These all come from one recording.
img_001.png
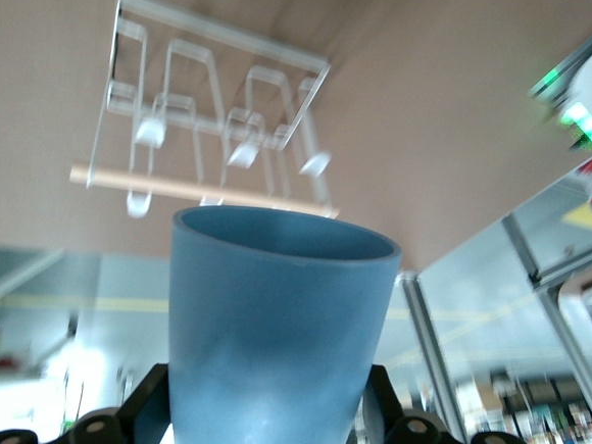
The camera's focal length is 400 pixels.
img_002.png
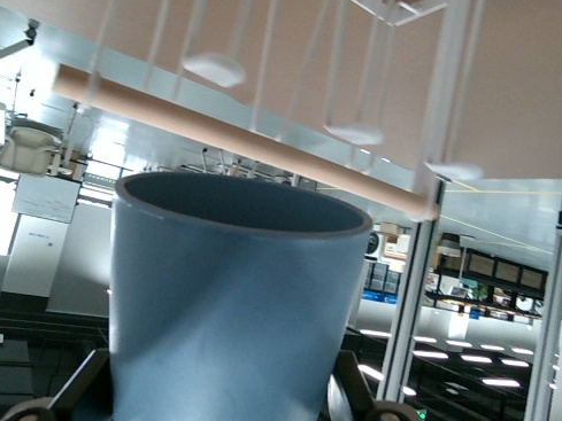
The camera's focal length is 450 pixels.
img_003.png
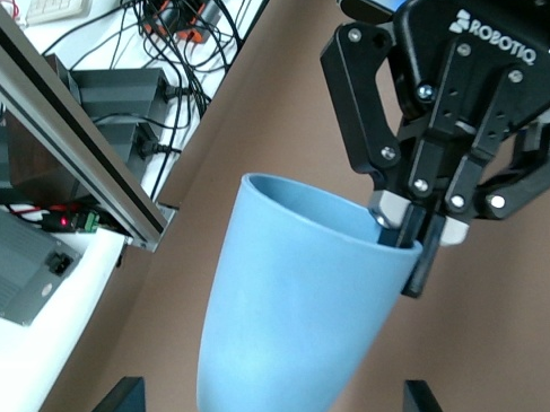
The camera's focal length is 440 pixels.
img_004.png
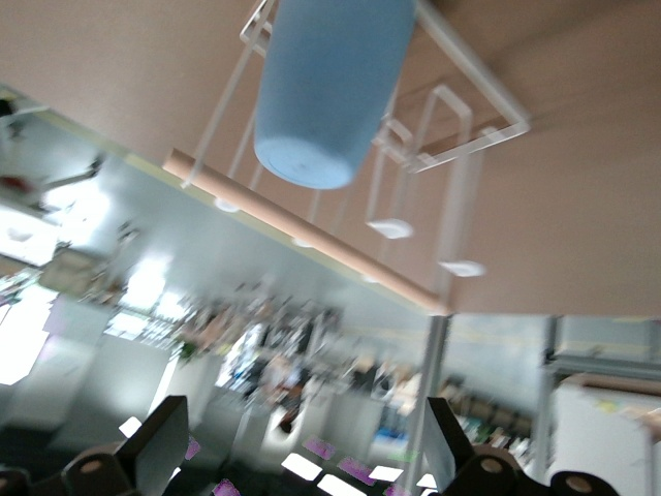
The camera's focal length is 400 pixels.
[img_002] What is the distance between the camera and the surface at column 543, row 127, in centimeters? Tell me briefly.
It's roughly 57.4 centimetres from the lens.
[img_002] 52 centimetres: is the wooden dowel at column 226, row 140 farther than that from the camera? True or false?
false
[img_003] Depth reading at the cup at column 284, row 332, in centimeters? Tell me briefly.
About 18.6 centimetres from the camera.
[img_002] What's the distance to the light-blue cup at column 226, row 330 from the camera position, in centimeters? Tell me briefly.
I'd estimate 10.3 centimetres.
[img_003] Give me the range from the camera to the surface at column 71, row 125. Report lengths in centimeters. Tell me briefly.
Estimated at 44.0 centimetres.
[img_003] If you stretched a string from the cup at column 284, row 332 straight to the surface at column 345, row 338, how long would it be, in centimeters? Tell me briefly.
About 2.7 centimetres.
